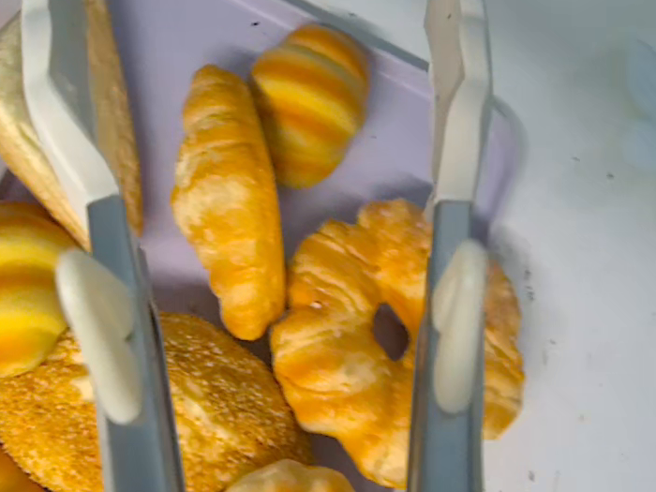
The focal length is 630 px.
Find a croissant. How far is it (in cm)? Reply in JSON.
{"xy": [223, 195], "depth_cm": 31.2}
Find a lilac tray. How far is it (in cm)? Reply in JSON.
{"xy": [198, 15], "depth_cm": 39.4}
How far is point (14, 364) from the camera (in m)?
0.30
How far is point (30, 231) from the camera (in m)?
0.30
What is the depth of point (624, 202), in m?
0.41
